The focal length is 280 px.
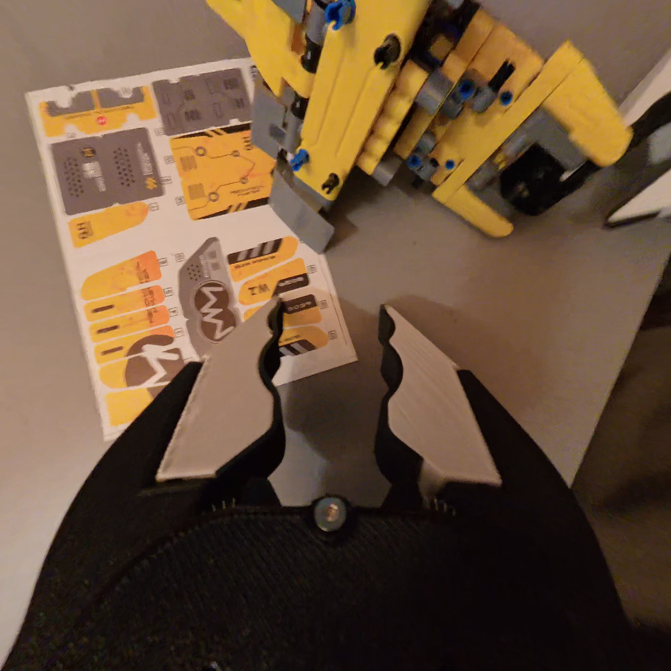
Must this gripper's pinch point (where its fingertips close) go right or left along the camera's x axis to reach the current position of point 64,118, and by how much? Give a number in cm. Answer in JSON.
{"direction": "left", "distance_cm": 14.8}

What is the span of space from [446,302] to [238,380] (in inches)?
4.95

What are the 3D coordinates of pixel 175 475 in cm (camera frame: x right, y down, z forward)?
(-3.5, 3.1, 6.2)

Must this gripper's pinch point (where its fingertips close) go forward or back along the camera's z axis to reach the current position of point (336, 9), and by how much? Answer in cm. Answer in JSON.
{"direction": "back", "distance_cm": 6.9}

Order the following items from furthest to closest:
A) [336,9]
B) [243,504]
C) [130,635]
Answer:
[336,9], [243,504], [130,635]

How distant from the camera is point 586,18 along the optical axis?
197 millimetres

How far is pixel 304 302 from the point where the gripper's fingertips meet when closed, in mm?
17

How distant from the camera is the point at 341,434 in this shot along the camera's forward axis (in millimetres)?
148

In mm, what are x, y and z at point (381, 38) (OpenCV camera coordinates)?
(14, -90, 86)

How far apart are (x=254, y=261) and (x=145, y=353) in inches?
2.87

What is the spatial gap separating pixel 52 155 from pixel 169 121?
0.063 meters

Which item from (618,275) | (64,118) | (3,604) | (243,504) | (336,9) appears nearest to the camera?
(243,504)

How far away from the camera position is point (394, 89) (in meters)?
0.102

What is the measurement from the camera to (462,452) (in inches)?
2.64

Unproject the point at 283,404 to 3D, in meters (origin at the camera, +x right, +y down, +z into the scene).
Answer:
(-0.027, 0.036, 0.147)

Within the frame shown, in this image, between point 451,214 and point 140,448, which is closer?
point 140,448

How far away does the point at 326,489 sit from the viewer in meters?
0.144

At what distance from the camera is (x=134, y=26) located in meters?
0.164

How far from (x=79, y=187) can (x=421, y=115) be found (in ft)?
0.576

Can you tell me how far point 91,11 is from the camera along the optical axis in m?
0.163

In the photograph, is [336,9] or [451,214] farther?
[451,214]

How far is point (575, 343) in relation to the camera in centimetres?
16.8

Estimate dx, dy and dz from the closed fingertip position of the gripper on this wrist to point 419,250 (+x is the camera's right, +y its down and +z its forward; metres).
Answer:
(0.049, -0.035, 0.013)

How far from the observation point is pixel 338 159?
11.8cm

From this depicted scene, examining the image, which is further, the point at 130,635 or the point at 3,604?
the point at 3,604

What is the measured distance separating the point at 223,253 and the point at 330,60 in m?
0.096

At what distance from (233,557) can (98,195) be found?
188 mm
